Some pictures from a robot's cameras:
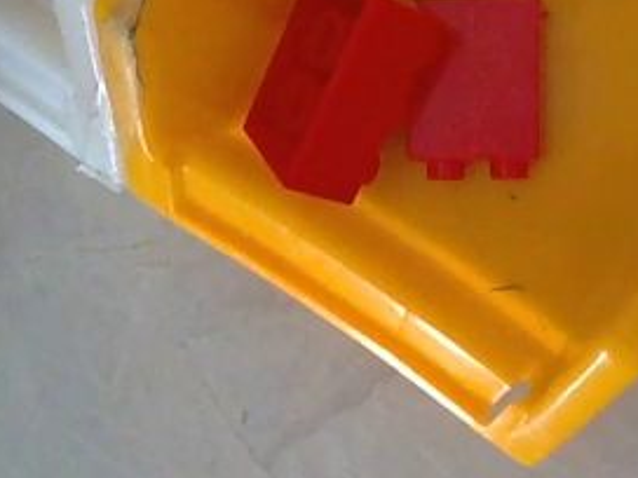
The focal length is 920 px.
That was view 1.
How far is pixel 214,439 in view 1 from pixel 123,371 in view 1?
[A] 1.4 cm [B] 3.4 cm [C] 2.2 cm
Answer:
[B]
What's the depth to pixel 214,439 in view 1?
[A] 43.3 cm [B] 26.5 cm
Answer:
[B]
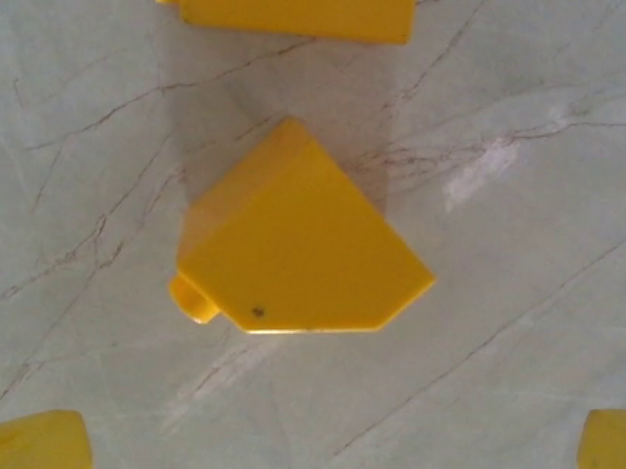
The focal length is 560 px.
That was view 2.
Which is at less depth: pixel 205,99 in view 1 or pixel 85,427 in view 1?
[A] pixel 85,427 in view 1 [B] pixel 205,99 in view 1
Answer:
[B]
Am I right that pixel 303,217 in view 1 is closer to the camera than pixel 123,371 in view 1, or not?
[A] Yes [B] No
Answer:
[A]
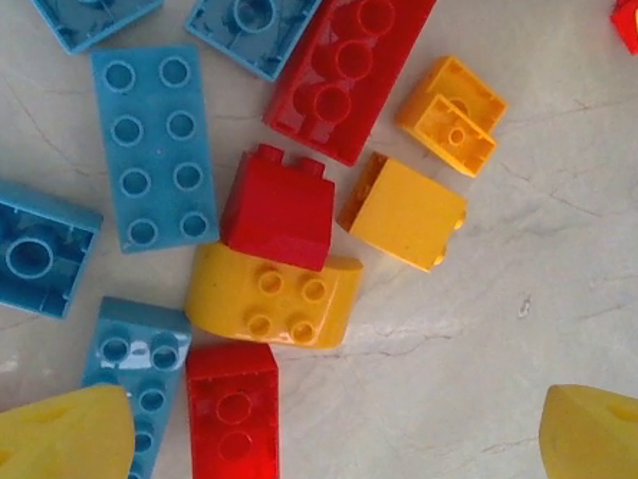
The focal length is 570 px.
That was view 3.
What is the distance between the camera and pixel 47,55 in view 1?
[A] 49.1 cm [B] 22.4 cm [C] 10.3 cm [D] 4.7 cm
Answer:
[B]
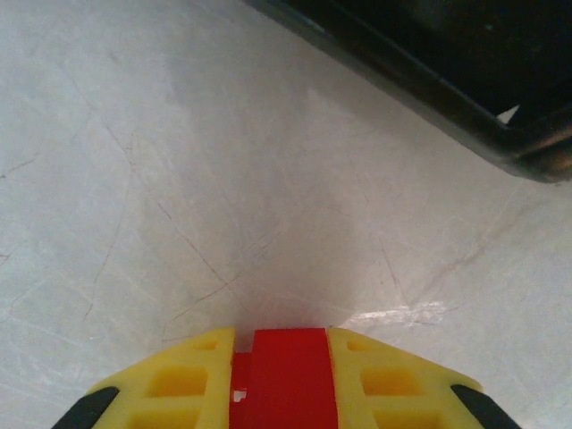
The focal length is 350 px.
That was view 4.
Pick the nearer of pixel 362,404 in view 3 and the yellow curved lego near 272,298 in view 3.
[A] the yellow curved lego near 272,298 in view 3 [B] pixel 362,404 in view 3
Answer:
[A]
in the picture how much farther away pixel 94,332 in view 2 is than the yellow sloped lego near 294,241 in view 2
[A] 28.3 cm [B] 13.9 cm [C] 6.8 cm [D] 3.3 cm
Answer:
[D]
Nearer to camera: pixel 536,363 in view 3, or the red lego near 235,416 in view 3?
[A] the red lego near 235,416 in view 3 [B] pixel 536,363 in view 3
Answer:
[A]
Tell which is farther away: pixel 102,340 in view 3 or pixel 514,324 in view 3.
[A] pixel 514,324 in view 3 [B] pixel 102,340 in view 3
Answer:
[A]
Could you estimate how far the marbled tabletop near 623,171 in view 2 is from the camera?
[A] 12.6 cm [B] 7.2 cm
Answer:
[A]
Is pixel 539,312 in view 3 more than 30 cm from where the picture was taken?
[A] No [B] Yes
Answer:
[A]
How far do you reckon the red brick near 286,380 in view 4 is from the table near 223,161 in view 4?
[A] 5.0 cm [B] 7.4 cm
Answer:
[A]
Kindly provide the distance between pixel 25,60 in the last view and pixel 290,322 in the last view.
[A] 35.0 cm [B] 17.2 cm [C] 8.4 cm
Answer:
[C]
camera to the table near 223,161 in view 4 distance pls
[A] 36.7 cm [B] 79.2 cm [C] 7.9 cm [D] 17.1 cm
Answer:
[C]
